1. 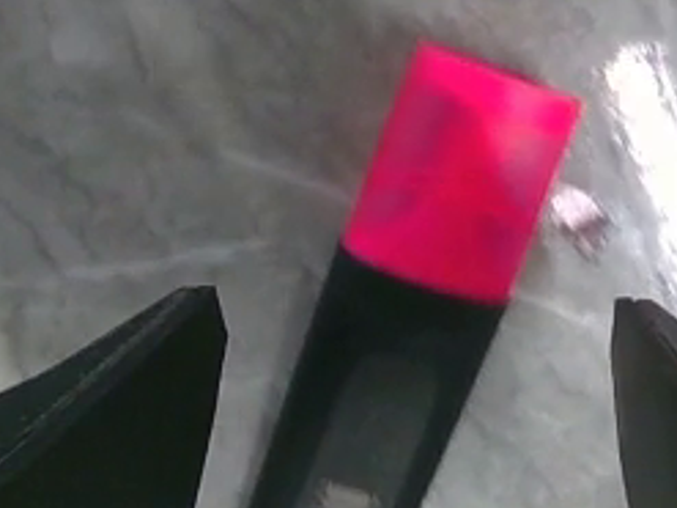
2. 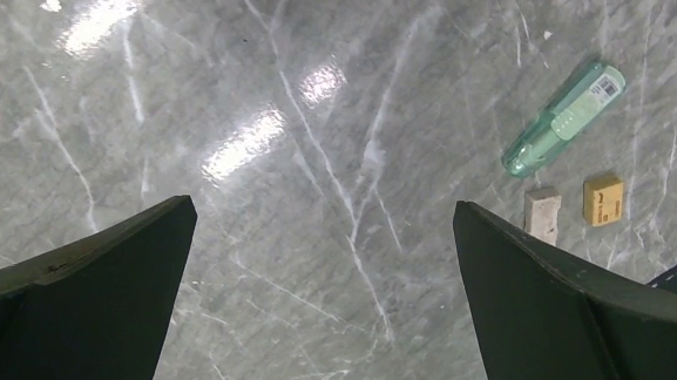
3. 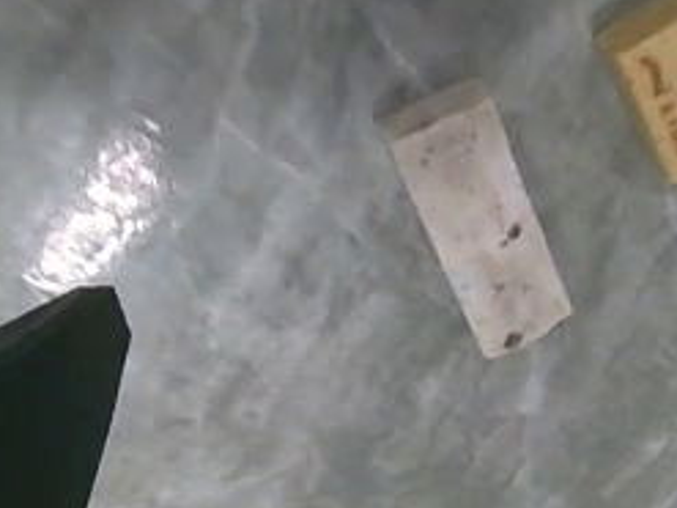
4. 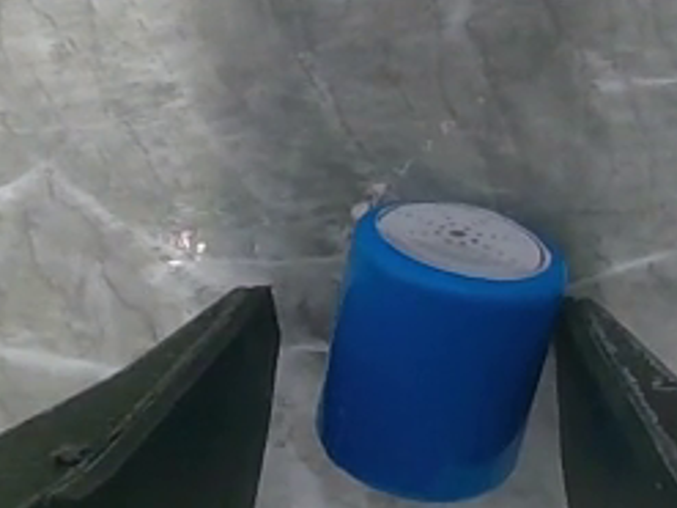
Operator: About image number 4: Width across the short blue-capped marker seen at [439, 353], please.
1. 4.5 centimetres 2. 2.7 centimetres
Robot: 2
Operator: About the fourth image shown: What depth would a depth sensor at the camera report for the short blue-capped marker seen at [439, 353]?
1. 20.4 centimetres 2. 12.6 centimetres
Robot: 2
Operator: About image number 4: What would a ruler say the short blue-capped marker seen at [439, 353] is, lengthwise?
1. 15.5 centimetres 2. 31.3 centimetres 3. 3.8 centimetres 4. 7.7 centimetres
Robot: 3
